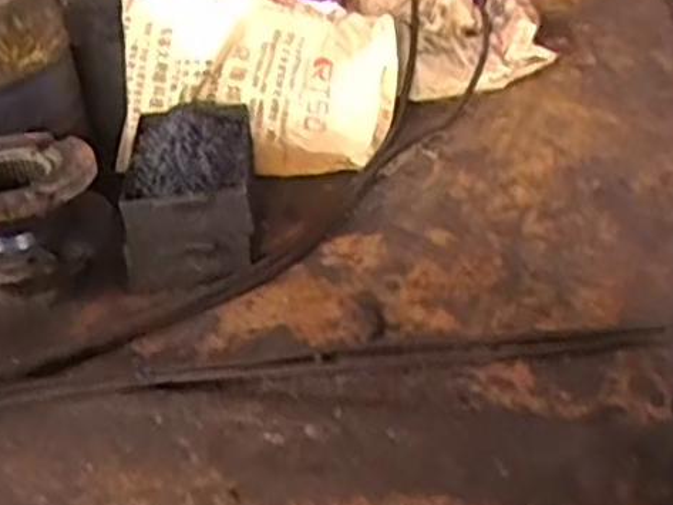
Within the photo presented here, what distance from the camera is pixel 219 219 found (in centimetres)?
152.6

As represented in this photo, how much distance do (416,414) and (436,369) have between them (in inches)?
4.10

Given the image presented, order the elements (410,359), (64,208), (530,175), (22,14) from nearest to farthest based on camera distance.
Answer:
(410,359)
(64,208)
(22,14)
(530,175)

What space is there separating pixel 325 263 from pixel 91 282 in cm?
40.4

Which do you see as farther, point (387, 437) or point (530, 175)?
point (530, 175)

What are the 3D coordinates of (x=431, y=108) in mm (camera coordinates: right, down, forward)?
(219, -330, 2160)

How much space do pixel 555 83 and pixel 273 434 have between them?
4.756ft

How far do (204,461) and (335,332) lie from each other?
33.5cm

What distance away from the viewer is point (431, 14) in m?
2.451

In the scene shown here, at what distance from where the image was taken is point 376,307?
1475 millimetres

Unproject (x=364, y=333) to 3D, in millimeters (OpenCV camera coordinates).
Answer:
(43, 123, 1415)

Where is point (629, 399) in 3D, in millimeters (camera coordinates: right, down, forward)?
(392, 196, 1240)

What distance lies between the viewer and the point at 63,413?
1284mm

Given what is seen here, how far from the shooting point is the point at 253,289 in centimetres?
152.6

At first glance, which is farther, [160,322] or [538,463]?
[160,322]

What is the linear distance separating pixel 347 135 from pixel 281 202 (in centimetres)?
23.5

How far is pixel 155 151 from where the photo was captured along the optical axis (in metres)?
1.580

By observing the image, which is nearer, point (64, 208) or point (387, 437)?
point (387, 437)

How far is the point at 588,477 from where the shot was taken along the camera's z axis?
3.620 ft

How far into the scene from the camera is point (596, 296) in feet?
4.891

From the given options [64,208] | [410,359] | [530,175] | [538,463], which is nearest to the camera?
[538,463]

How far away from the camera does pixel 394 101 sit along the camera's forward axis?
2.011 metres

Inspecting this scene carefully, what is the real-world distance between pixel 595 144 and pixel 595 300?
0.662 m
